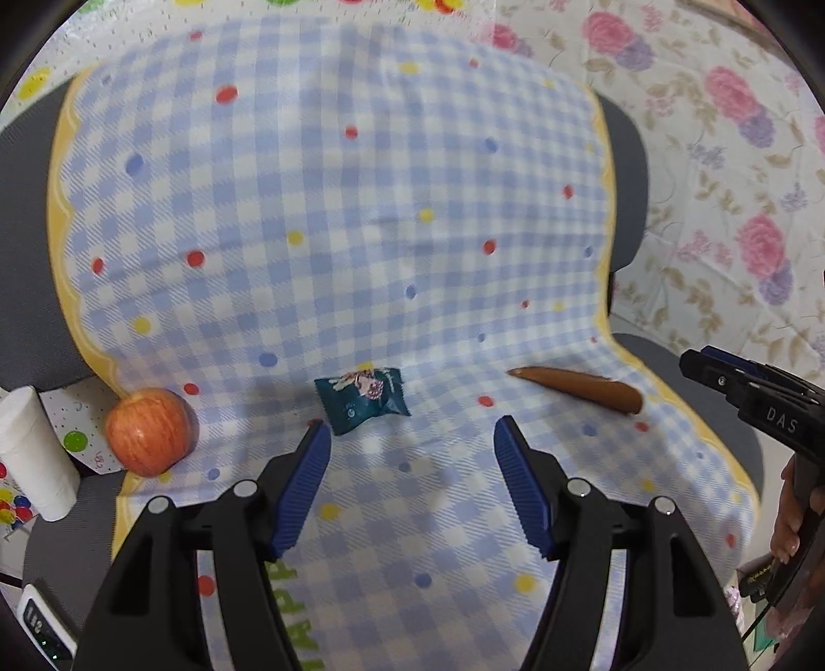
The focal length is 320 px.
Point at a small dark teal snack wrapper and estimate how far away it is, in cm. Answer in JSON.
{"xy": [364, 398], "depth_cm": 26.4}
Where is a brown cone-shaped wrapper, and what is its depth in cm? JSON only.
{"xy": [578, 388], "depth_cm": 29.0}
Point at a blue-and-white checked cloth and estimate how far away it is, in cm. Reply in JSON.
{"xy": [335, 207], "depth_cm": 20.4}
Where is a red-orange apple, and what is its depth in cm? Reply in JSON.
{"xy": [150, 431], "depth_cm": 17.1}
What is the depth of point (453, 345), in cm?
32.6
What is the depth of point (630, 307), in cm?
51.5
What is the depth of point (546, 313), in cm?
35.5
